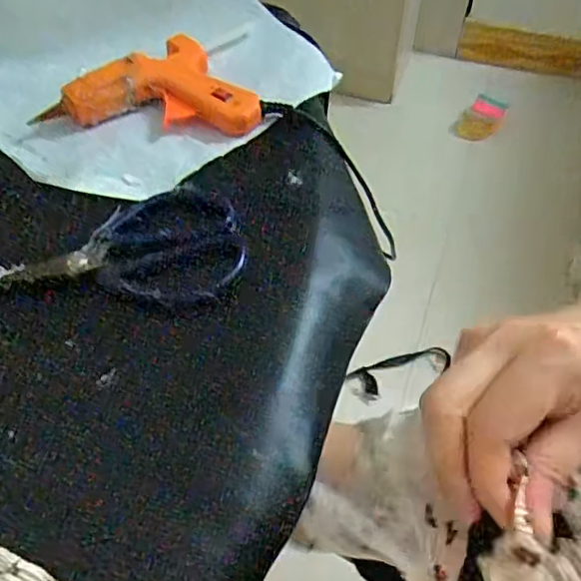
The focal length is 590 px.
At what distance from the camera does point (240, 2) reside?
1.585 feet

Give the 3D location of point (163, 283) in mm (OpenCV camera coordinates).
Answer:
(-79, -5, 367)

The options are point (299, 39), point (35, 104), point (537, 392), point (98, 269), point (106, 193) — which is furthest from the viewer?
point (299, 39)

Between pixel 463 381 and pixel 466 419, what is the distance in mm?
16

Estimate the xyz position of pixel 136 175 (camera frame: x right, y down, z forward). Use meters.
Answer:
(-0.108, -0.081, 0.413)

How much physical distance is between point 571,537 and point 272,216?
24.8 centimetres

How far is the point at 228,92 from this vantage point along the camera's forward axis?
43.7 centimetres

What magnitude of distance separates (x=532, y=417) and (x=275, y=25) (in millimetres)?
399

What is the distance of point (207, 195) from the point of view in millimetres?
399

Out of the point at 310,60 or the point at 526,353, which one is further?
the point at 310,60

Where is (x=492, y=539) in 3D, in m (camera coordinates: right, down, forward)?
(0.085, 0.105, 0.249)

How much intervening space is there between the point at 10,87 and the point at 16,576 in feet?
1.225

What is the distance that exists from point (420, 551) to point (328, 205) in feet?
0.757

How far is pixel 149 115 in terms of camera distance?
0.443m

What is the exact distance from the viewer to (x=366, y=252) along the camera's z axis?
1.318 ft

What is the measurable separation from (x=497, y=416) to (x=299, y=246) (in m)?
0.185

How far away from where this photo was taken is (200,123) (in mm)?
434

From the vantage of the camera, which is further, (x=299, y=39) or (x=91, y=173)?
(x=299, y=39)

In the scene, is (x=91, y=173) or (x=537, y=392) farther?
(x=91, y=173)

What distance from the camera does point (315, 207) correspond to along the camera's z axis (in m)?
0.404

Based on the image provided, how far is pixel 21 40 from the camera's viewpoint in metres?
0.492

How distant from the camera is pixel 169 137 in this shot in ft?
1.429

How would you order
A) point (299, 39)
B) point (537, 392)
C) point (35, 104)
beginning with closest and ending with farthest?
point (537, 392), point (35, 104), point (299, 39)
